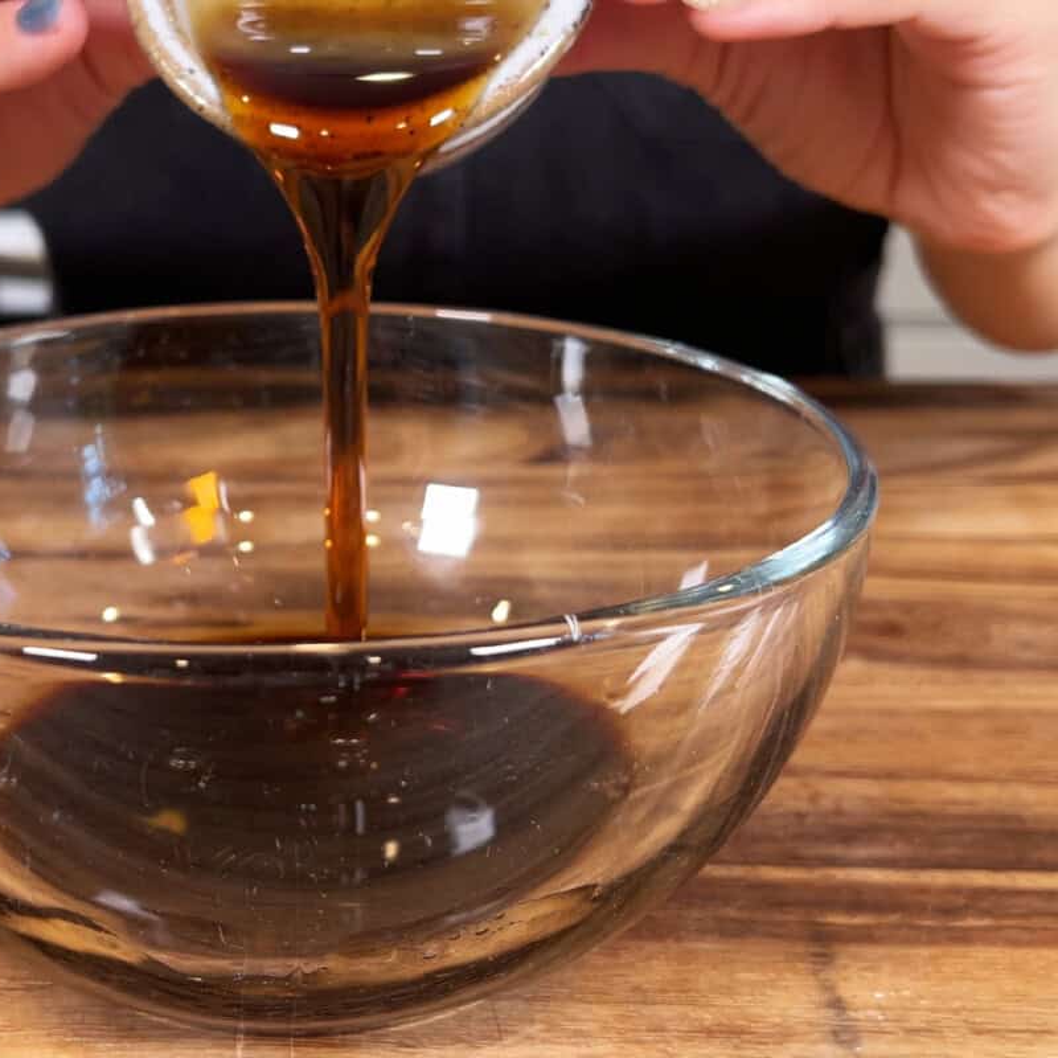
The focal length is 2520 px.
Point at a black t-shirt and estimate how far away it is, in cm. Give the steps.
Position in the image: (503, 228)
Opposite edges: (33, 201), (877, 253)
Span in pixels = sqrt((877 - 33)**2 + (253 - 201)**2) = 846 px
Physical span ~ 29.8 cm
Depth = focal length * physical span / span in pixels = 2520 * 29.8 / 846 = 88.8 cm
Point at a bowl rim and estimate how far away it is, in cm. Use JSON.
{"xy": [152, 651], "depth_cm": 40.5}
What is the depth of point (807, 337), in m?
0.917
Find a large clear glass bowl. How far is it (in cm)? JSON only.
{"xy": [203, 694], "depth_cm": 40.9}
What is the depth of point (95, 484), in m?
0.596
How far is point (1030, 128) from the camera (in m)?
0.603
